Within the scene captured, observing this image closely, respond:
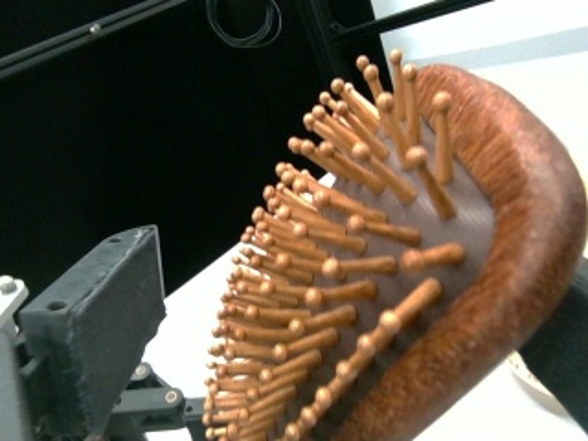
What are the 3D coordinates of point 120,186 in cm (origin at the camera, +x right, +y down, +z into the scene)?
(-54.9, -10.8, 125.0)

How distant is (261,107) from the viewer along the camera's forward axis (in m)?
1.493

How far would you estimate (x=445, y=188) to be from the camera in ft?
0.247

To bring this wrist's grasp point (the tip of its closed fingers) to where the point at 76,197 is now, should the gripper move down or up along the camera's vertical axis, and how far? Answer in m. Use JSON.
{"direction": "up", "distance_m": 0.076}

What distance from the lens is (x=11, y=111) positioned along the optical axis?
3.384 ft

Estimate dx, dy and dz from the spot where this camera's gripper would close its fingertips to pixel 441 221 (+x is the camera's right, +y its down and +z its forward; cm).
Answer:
(2.1, -0.6, -3.8)

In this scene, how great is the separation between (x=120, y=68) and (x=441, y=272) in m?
1.316

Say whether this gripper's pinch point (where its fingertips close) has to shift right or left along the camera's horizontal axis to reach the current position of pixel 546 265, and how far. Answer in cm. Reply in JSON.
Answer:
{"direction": "right", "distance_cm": 3.1}

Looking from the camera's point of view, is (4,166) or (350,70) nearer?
(4,166)

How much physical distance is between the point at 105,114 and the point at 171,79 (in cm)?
24.3

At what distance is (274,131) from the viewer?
1546 mm

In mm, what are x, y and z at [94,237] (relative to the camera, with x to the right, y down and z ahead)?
(-623, 54, 1230)

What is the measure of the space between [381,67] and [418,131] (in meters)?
1.425

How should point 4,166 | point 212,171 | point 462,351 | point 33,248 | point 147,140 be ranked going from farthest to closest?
point 212,171
point 147,140
point 33,248
point 4,166
point 462,351

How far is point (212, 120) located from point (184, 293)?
3.341 feet

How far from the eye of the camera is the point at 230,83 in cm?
141.0

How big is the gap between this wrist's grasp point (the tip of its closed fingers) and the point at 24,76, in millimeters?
1225

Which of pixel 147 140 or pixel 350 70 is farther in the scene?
pixel 350 70

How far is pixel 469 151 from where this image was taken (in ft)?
0.242

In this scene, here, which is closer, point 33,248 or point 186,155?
point 33,248

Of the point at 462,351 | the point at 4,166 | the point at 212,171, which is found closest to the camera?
the point at 462,351

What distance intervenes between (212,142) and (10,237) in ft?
2.234

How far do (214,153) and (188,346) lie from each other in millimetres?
1102

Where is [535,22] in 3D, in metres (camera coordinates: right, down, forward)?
(0.722, -0.592, 1.200)

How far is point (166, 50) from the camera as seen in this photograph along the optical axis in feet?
4.118

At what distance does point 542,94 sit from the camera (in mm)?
1297

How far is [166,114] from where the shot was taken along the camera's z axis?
4.250ft
